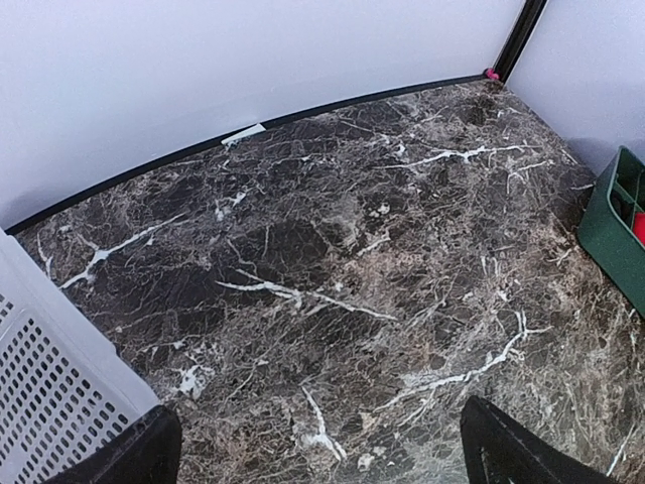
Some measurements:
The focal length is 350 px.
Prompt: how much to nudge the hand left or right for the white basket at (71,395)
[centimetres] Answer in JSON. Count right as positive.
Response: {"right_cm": -21.7}

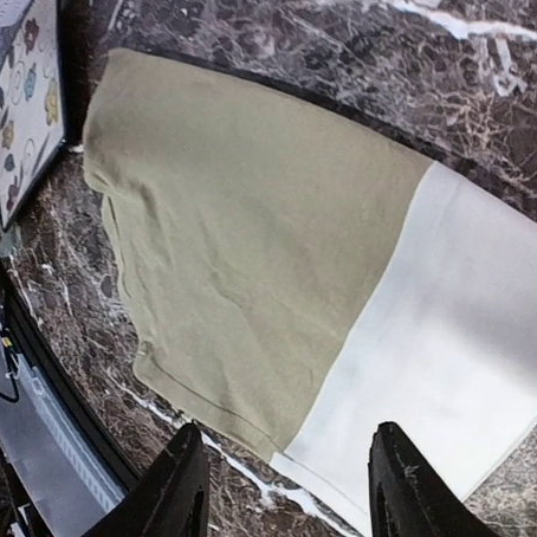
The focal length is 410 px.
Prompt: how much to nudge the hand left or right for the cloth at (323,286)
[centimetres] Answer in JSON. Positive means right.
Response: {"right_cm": 1.3}

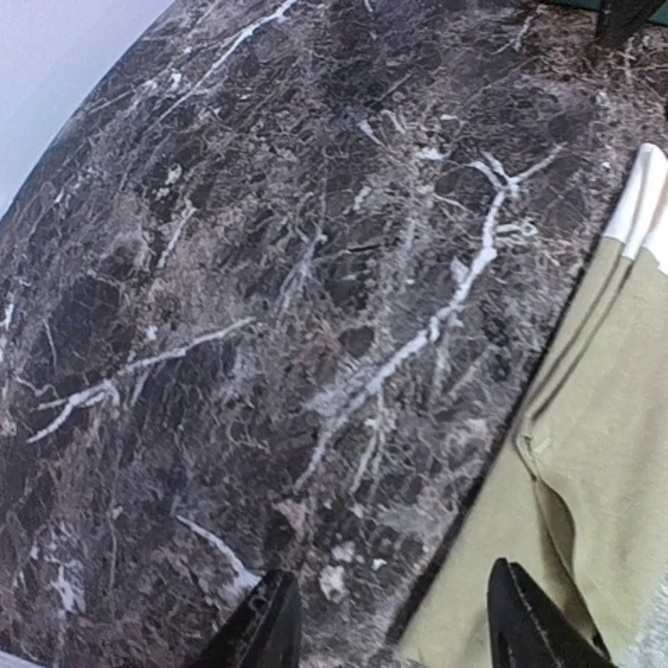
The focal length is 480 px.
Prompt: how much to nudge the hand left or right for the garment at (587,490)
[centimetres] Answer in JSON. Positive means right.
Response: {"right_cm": 8.2}

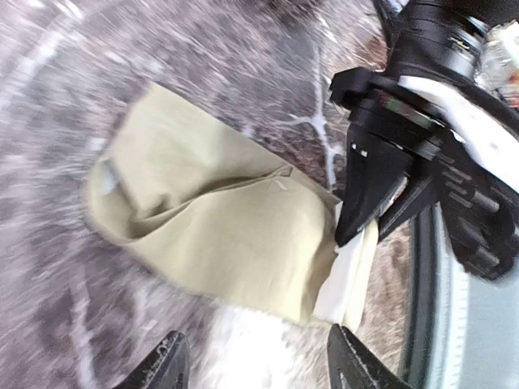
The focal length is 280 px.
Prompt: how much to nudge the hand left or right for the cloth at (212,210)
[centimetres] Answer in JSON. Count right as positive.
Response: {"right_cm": -2.4}

